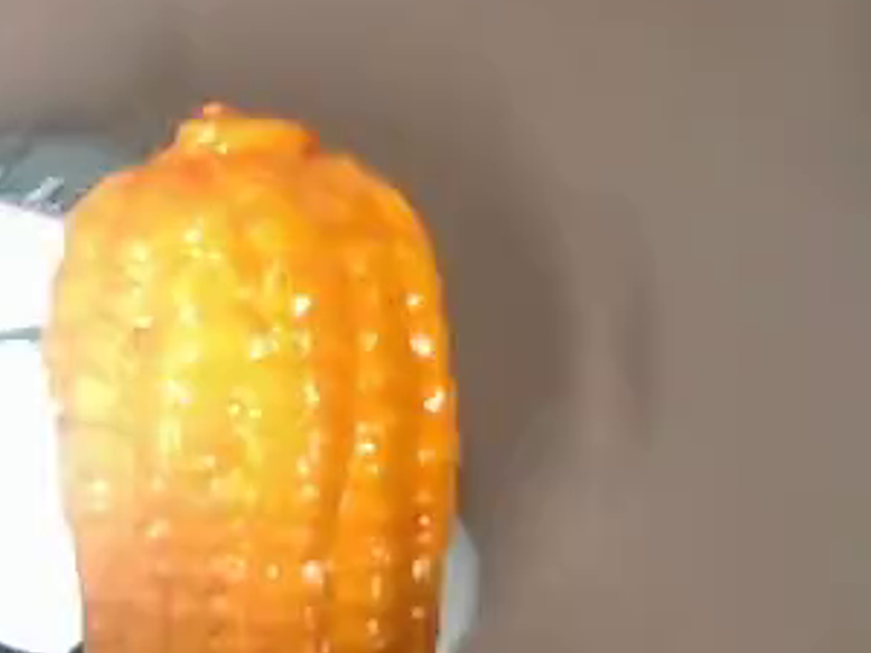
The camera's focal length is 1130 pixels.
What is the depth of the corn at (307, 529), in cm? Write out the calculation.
Physical span ≈ 4.3 cm
Opposite edges: (71, 529), (451, 529)
Span in pixels = 451 − 71 = 380 px
Depth = focal length × physical span ÷ span in pixels = 1130 × 4.3 ÷ 380 = 12.8 cm
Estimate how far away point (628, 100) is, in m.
0.41
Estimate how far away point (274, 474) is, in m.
0.12
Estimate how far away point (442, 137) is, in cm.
42.5
